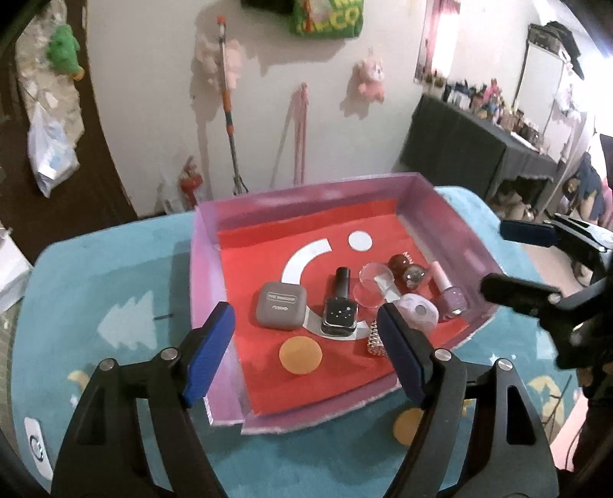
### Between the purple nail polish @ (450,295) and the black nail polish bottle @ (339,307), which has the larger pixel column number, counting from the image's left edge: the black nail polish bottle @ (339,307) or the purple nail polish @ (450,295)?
the purple nail polish

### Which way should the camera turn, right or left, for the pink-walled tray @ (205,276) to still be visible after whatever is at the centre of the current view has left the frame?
left

